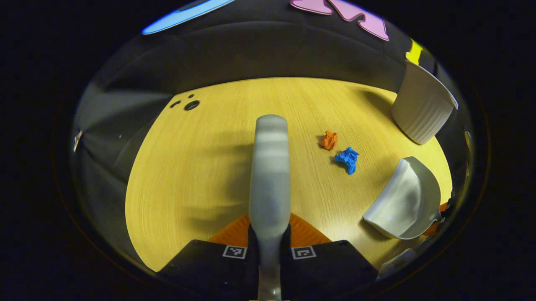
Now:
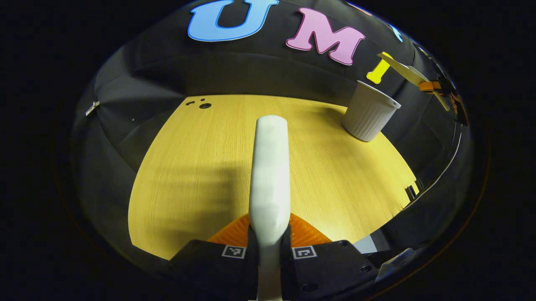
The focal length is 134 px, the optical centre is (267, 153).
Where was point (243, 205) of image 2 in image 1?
hidden
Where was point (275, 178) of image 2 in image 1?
moved
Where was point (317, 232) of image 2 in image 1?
on the gripper
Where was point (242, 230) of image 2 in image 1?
on the gripper
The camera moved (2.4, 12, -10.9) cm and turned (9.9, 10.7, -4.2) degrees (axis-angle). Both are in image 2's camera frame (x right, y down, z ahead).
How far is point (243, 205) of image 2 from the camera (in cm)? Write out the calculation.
In image 1: hidden, so can't triangulate
Estimated depth ≈ 24.9 cm
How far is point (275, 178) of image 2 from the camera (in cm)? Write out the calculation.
In image 1: it moved, so can't triangulate
Estimated depth ≈ 11.1 cm
